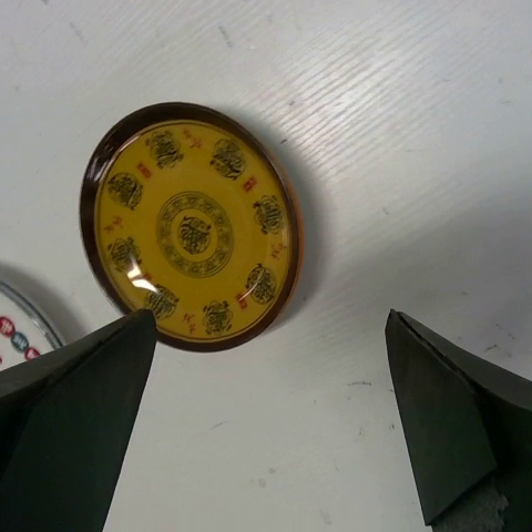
Operator: tool tip to the yellow-brown plate at (192,225), distance please
Give it in centimeters. Round it. Say it as you would aloud.
Robot: Fourteen centimetres.
